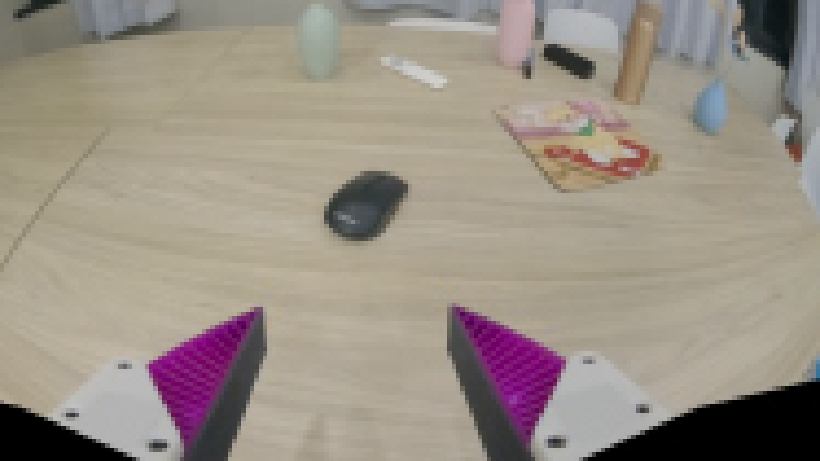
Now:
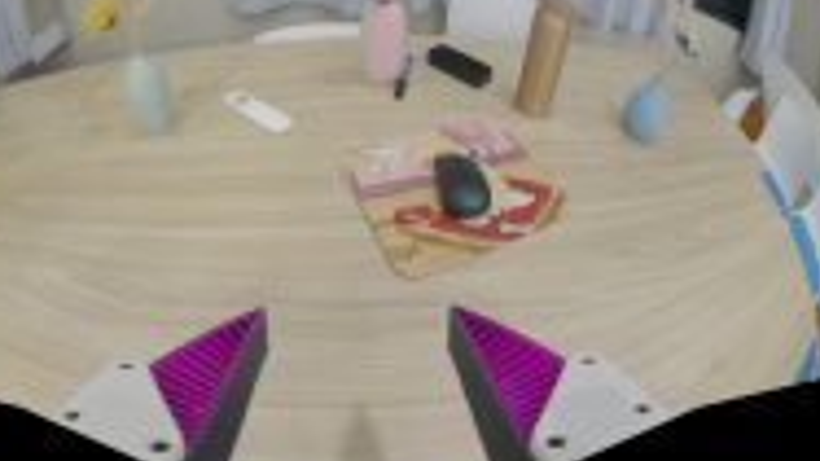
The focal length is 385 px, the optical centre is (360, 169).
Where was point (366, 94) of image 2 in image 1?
[500, 72]
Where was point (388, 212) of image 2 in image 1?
[539, 148]
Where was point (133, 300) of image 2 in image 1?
[323, 194]
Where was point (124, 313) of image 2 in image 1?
[313, 204]
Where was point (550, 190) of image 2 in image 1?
[649, 151]
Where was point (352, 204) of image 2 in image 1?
[510, 140]
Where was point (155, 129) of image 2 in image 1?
[320, 73]
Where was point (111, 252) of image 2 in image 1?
[291, 158]
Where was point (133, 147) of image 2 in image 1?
[296, 86]
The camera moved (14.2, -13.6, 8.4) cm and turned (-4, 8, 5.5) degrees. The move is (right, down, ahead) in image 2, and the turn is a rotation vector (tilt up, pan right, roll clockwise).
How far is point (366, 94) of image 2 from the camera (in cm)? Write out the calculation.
Same point in image 1: (500, 72)
Lens distortion: too large to triangulate
Depth by eye ≈ 62.6 cm
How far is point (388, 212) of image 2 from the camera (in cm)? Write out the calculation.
Same point in image 1: (539, 148)
Lens distortion: too large to triangulate
Depth by eye ≈ 43.8 cm
